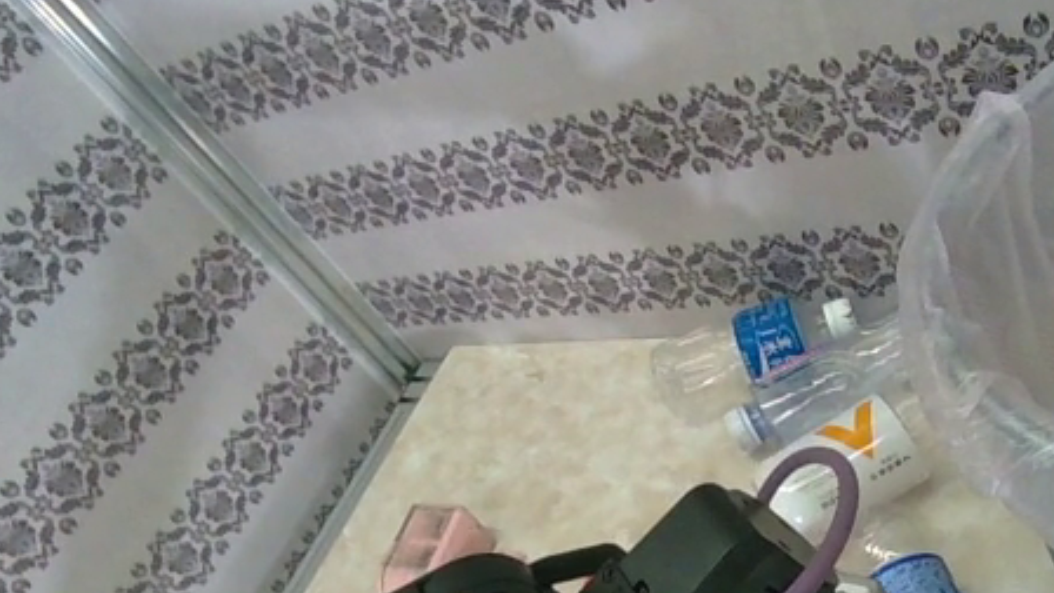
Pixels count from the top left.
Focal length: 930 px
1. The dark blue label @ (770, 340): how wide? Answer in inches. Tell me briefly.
A gripper closing on the dark blue label @ (770, 340) needs an opening of about 1.9 in.
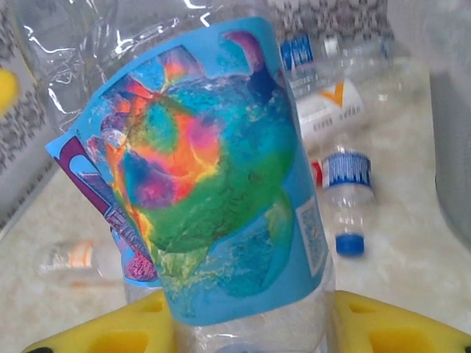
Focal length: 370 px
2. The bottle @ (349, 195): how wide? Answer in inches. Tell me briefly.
A gripper closing on the bottle @ (349, 195) needs an opening of about 2.2 in.
